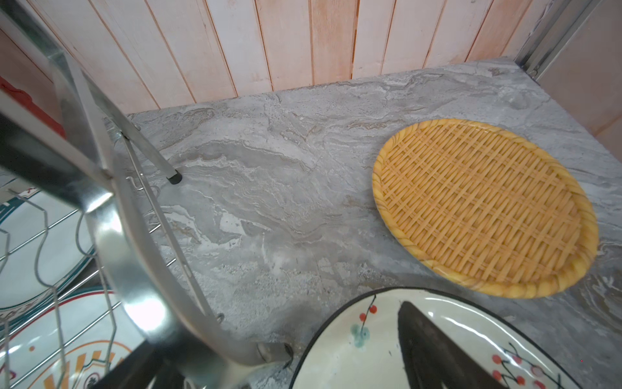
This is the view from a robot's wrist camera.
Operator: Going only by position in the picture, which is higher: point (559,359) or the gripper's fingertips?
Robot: The gripper's fingertips.
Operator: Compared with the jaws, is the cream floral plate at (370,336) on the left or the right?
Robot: Right.
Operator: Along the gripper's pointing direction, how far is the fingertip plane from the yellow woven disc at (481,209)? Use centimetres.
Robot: 11.5 cm.
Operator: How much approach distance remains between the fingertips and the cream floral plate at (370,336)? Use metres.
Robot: 0.039 m.
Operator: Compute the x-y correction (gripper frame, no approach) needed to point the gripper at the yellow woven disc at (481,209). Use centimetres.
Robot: 18.1 cm to the right / 2.1 cm down.
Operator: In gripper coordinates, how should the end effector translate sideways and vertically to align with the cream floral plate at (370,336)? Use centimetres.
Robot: 5.8 cm to the right / 7.9 cm down.
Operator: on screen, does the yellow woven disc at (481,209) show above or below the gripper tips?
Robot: Above.
